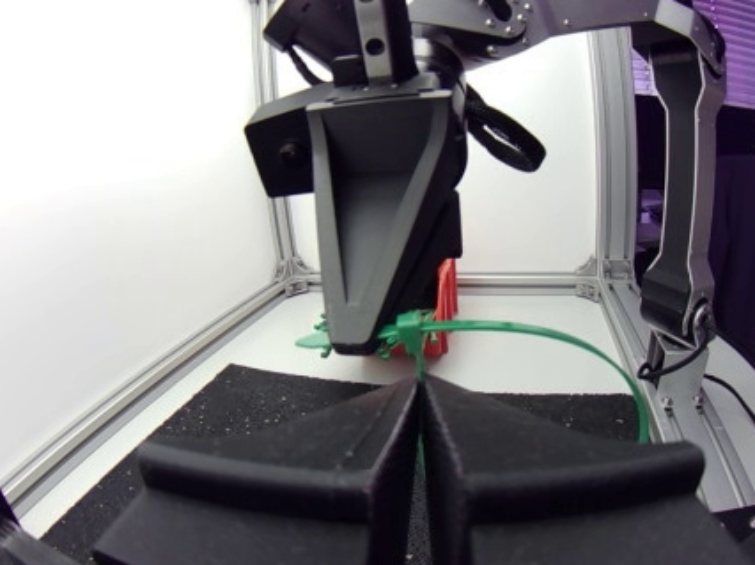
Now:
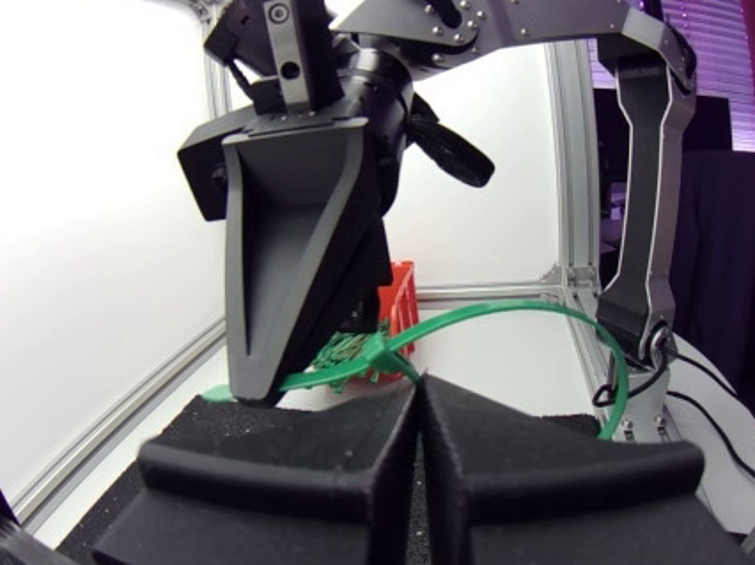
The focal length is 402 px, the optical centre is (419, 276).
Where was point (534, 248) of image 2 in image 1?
[571, 240]
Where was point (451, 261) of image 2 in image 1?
[491, 249]
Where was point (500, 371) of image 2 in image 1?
[539, 353]
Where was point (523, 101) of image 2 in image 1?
[566, 96]
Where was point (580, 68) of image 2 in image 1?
[622, 69]
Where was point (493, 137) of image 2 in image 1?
[537, 129]
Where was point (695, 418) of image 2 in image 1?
[729, 403]
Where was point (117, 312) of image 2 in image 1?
[155, 277]
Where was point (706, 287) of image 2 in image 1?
[734, 289]
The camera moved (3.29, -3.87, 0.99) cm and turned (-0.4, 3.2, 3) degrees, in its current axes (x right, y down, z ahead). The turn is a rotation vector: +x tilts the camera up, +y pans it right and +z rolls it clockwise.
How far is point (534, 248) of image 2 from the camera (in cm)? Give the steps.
Match in image 1: (571, 240)
Lens distortion: too large to triangulate
Depth by eye ≈ 79.3 cm
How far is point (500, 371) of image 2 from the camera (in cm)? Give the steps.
Match in image 1: (539, 353)
Lens distortion: small
Corrected for the turn = (539, 353) rotated by (0.4, -3.2, -3) degrees = (519, 343)
Shift in y = 343 - 371 = -28 px
Pixels from centre = 343 - 276 = 67 px
Depth = (focal length × move down - pixels from centre × move ahead) / shift = (402 × (-3.87) - 67 × 0.99) / (-28) = (-1555.74 - 66.33) / (-28) = -1622.07 / (-28) = 57.9 cm
